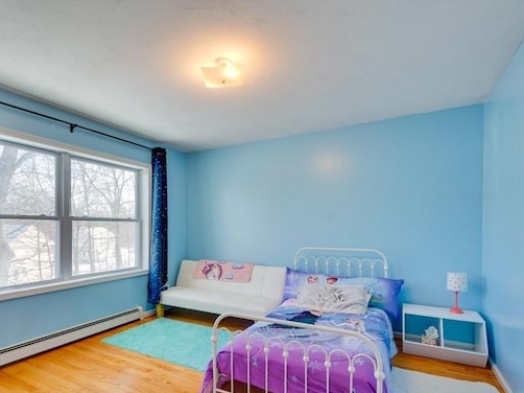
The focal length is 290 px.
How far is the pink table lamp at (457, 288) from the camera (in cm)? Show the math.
Edge pixels: (456, 271), (456, 314)
True size ≈ 39.9 cm
Apparent size = 314 - 271 = 43 px
Depth = focal length × true size / apparent size = 290 × 39.9 / 43 = 269.1 cm
